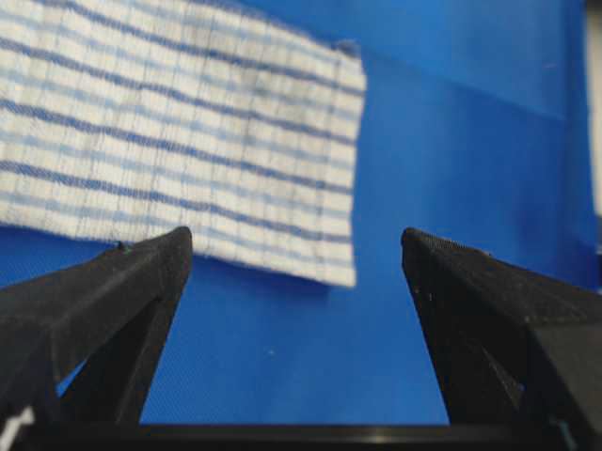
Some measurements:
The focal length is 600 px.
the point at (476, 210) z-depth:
35 cm
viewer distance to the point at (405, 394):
30 cm
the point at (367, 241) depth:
31 cm
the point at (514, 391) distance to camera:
12 cm
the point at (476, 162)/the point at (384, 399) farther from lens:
the point at (476, 162)
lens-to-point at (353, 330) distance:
30 cm
